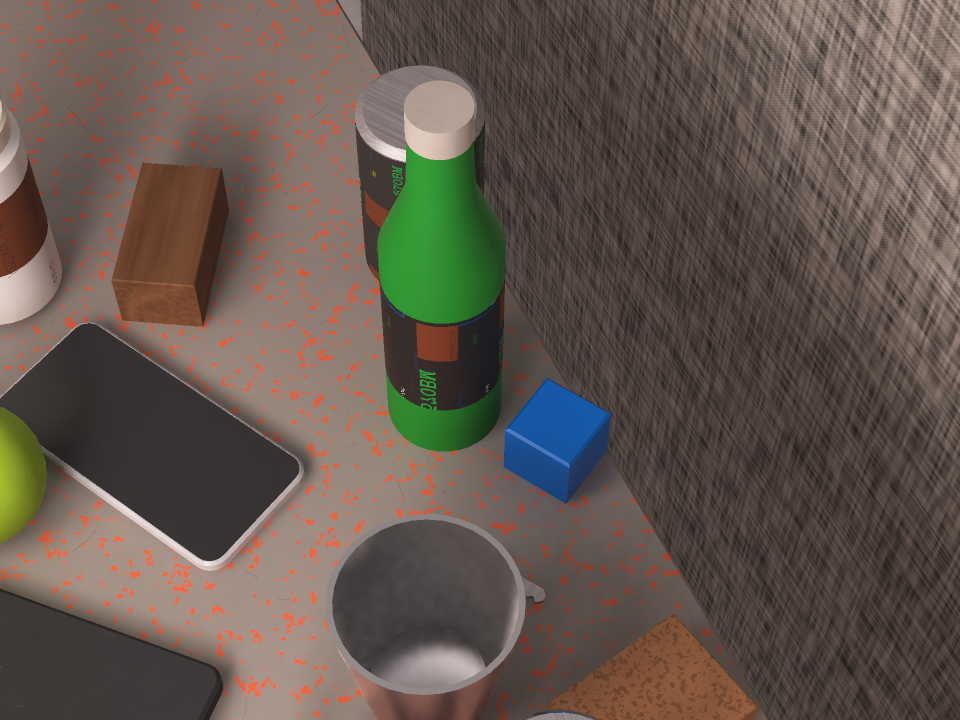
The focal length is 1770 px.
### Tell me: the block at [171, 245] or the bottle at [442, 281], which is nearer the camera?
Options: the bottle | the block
the bottle

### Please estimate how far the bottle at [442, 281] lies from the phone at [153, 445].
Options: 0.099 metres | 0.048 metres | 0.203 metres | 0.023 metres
0.203 metres

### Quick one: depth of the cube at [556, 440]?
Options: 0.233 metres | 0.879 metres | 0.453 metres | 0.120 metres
0.879 metres

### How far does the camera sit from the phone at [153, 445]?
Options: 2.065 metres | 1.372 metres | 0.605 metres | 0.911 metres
0.911 metres

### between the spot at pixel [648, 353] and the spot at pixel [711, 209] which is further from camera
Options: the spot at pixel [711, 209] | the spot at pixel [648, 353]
the spot at pixel [648, 353]

